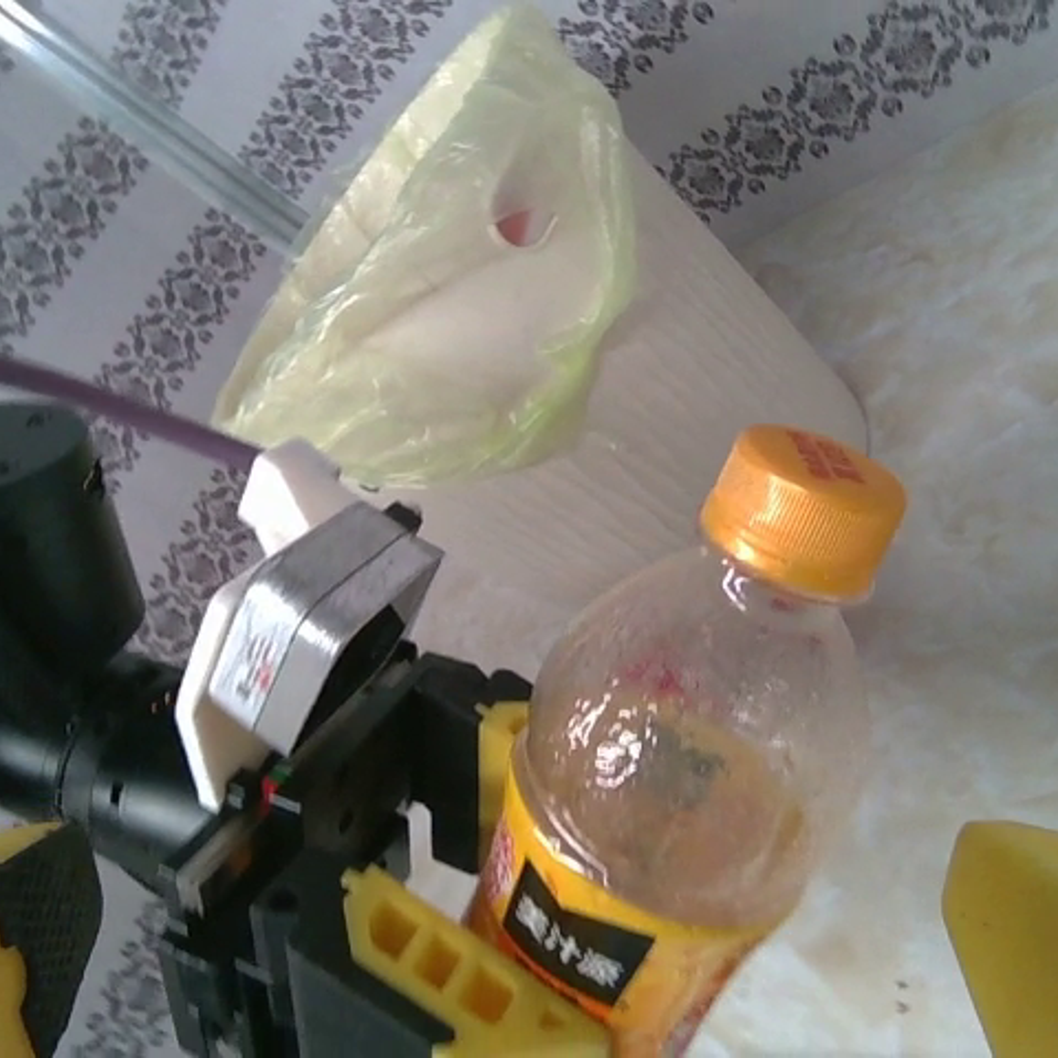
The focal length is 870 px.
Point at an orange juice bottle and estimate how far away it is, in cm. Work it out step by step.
Position in the image: (688, 754)
Opposite edges: (558, 645), (846, 817)
Size in the image = √((846 - 558)² + (817 - 645)²) = 335 px
True size ≈ 6.2 cm
Distance from the camera = focal length · true size / size in the image = 870 · 6.2 / 335 = 16.1 cm
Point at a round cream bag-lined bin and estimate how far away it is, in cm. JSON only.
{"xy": [439, 298], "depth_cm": 34.6}
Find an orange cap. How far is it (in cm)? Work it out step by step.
Position in the image: (803, 508)
Opposite edges: (724, 471), (885, 551)
Size in the image = √((885 - 724)² + (551 - 471)²) = 180 px
True size ≈ 2.8 cm
Distance from the camera = focal length · true size / size in the image = 870 · 2.8 / 180 = 13.5 cm
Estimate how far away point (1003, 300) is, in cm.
47.9
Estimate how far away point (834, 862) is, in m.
0.388
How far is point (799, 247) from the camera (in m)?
0.671
